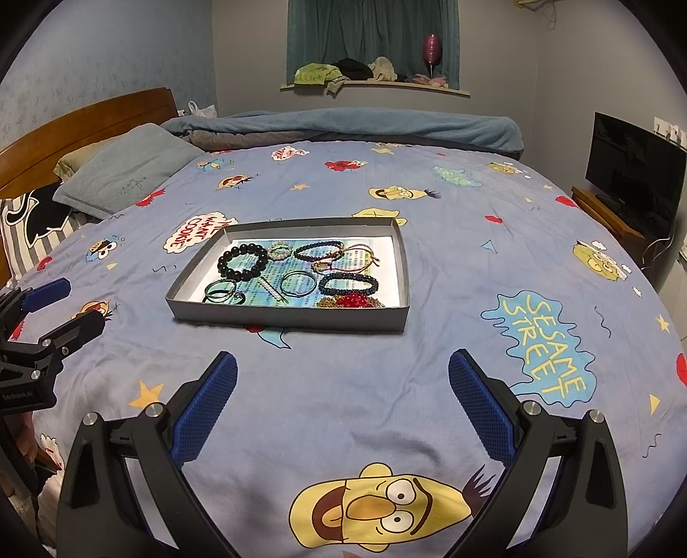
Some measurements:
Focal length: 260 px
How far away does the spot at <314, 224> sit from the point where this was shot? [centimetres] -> It's 40.5 centimetres away.
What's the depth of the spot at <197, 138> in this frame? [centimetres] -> It's about 106.7 centimetres away.
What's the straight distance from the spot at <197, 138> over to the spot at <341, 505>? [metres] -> roughly 1.481 metres
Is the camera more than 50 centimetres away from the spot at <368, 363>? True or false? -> False
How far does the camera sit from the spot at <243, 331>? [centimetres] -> I'd say 27.7 centimetres.
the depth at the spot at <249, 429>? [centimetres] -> Somewhere near 18.5 centimetres.
